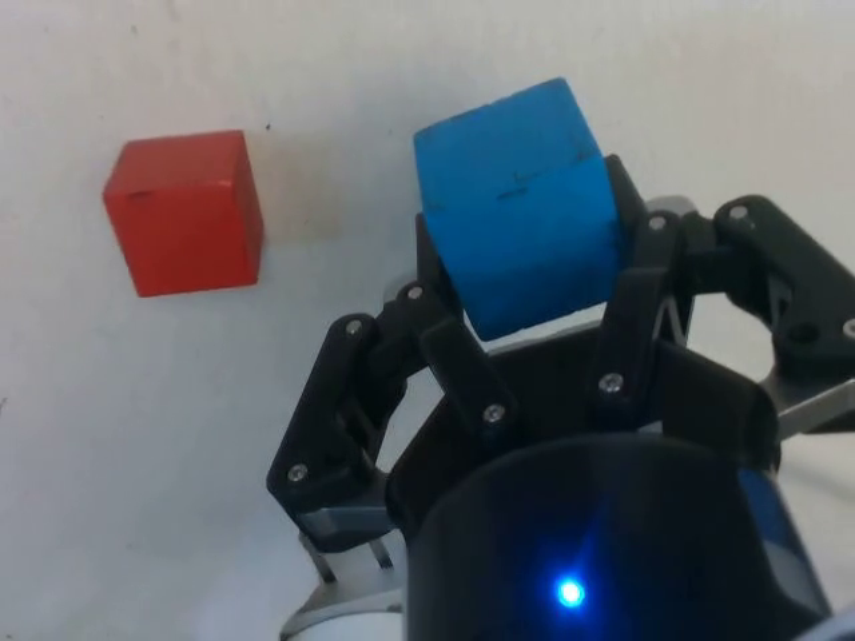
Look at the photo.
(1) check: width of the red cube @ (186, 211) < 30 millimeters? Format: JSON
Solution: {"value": false}
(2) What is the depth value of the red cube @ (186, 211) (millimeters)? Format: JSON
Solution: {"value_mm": 315}
